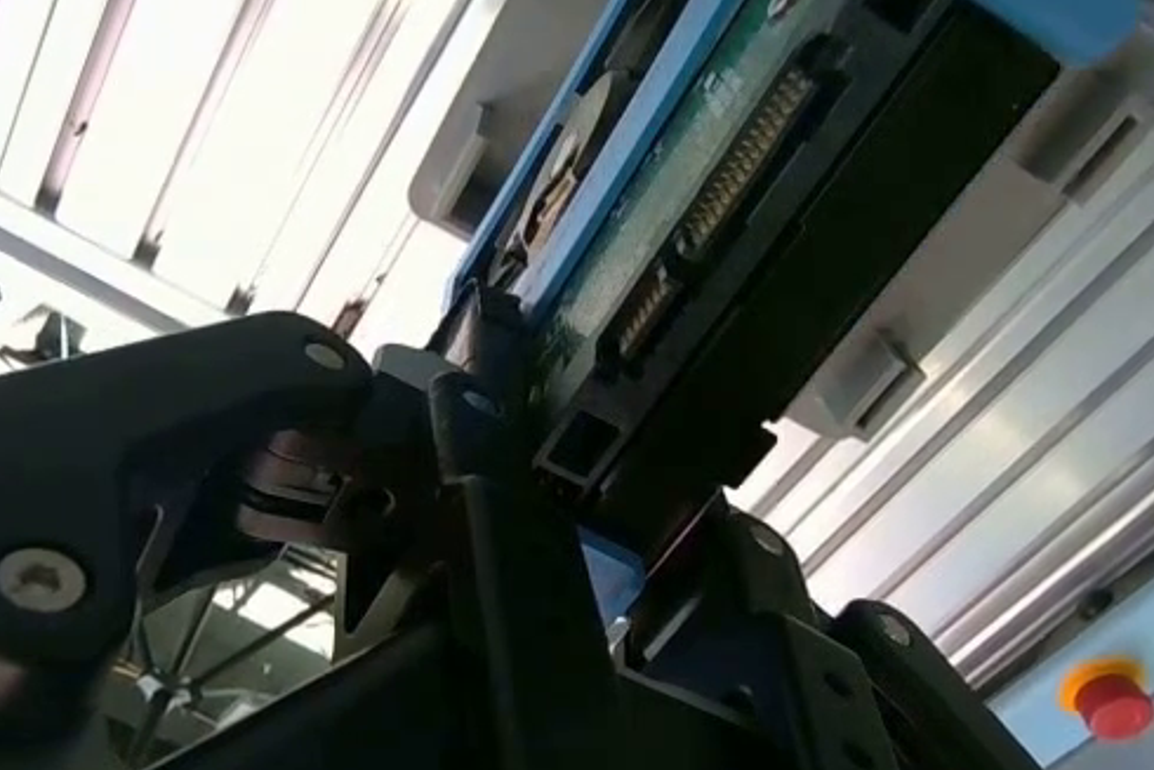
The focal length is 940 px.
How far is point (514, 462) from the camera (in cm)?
10.9
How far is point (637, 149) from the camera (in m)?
0.134
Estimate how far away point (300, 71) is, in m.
0.328
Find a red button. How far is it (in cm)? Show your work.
Pixel: (1112, 705)
Opposite edges: (1091, 730), (1135, 685)
Size in the image = √((1135 − 1091)² + (730 − 685)²) = 63 px
Actual size ≈ 2.8 cm
Depth = focal length × actual size / size in the image = 940 × 2.8 / 63 = 41.8 cm
